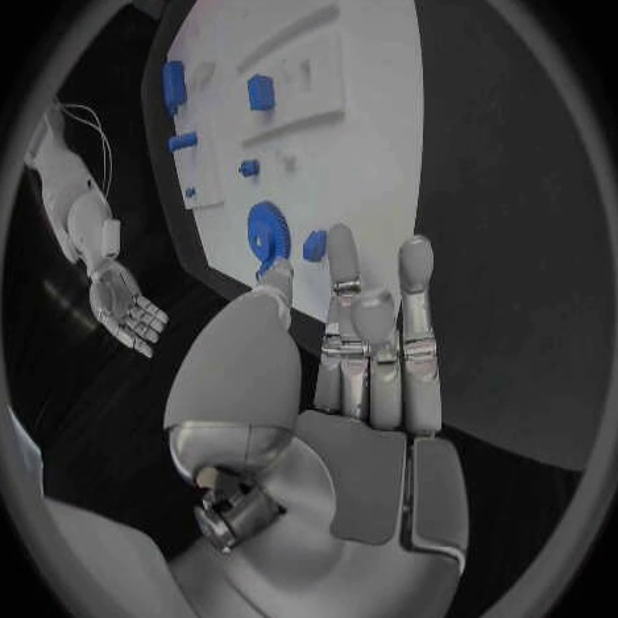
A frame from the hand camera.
### Does the spot at (330, 179) lie farther from the camera than the spot at (435, 170)?
[1] No
[2] Yes
[2]

### Not the pixel distance, the real one: how far is the spot at (193, 229) from the spot at (384, 248)?
[1] 97.7 cm
[2] 39.7 cm
[3] 25.3 cm
[4] 62.2 cm
[2]

### Report the depth value at the spot at (282, 127).
[1] 24.0 cm
[2] 12.3 cm
[2]

### In terms of distance from the camera, by what margin does the spot at (299, 232) exceed the spot at (384, 248)?
[1] 4.0 cm
[2] 8.3 cm
[1]

### Camera-wise, the spot at (193, 229) or the spot at (301, 157), which is closer?
[1] the spot at (301, 157)
[2] the spot at (193, 229)
[1]

### Estimate the real-world distance between the spot at (330, 179) and the spot at (299, 232).
[1] 1.4 cm
[2] 5.3 cm
[3] 2.2 cm
[4] 3.4 cm
[2]

